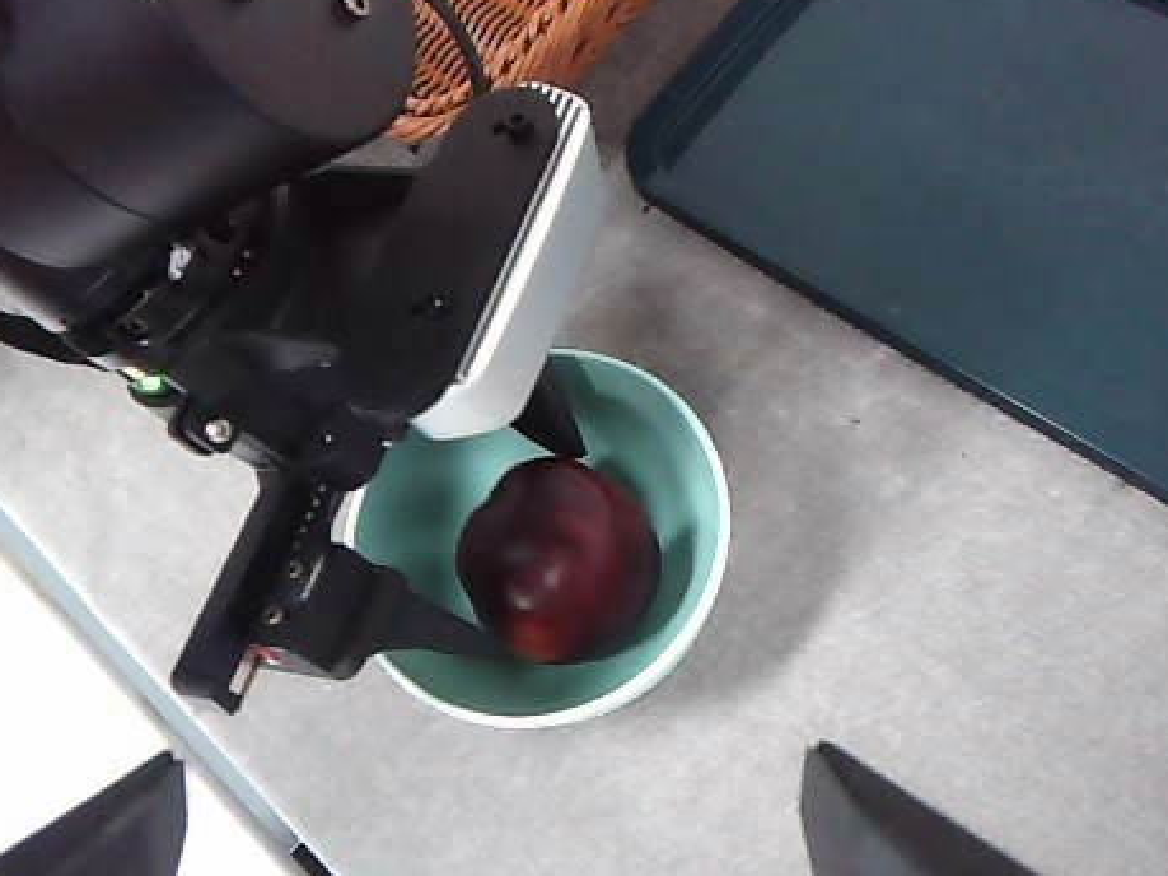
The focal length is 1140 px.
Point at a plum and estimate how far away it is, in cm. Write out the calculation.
Location: (556, 558)
Endpoints: (498, 638), (626, 486)
Apparent size = √((626 - 498)² + (638 - 486)²) = 199 px
Actual size ≈ 6.1 cm
Depth = focal length × actual size / apparent size = 1140 × 6.1 / 199 = 34.9 cm
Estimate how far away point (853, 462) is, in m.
0.38
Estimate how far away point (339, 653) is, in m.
0.28
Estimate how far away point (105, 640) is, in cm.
44.6
